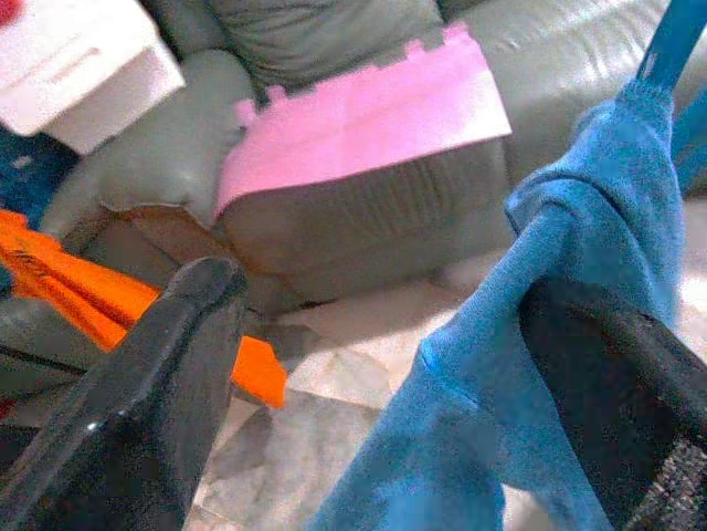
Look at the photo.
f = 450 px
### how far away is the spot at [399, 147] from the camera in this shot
74.0 centimetres

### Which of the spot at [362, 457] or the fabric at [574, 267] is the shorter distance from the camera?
the fabric at [574, 267]

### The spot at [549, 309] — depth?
9.1 centimetres

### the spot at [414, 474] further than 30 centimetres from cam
no

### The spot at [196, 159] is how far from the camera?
85.1 centimetres

